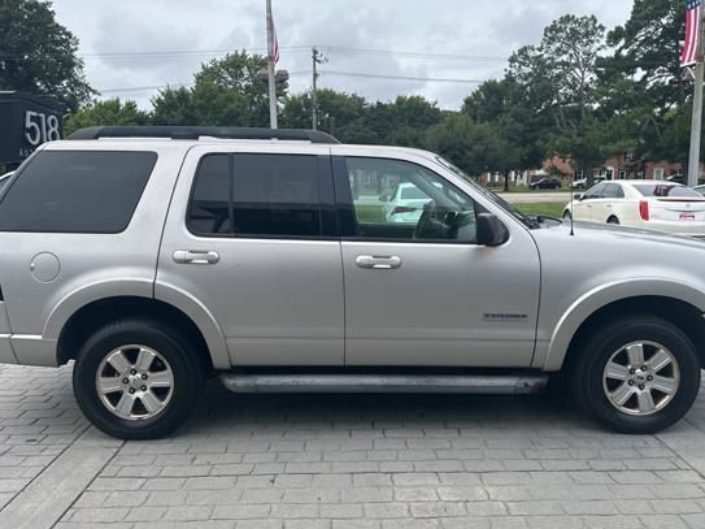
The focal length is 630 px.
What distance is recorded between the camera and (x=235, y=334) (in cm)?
419

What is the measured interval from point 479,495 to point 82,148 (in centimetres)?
339

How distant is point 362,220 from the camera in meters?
4.26

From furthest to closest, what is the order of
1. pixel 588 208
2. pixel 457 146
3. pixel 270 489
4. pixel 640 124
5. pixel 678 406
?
pixel 457 146 > pixel 640 124 > pixel 588 208 > pixel 678 406 > pixel 270 489

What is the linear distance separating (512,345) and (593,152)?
54.6 metres

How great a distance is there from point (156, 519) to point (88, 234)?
74.3 inches

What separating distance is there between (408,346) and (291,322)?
0.79m

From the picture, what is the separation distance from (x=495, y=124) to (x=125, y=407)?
252 ft

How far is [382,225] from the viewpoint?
4.32m

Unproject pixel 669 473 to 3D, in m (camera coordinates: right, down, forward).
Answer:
(1.89, 1.24, 3.78)

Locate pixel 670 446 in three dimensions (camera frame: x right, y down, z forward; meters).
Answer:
(2.09, 1.19, 4.16)

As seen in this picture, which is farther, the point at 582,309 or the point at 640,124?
the point at 640,124

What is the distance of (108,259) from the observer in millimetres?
4115

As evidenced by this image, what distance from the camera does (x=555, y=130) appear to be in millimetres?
69305

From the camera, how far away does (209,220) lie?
4199 mm

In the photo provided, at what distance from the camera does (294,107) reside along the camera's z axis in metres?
55.9

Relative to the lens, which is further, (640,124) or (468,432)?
(640,124)

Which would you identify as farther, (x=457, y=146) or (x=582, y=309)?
(x=457, y=146)

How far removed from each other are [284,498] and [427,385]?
4.00 ft

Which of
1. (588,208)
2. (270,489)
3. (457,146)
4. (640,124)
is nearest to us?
(270,489)

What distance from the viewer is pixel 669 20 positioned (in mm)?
45201

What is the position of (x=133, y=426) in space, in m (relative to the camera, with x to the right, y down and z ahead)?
(-1.46, 1.08, 4.22)

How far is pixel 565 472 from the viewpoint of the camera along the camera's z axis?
3.78 m
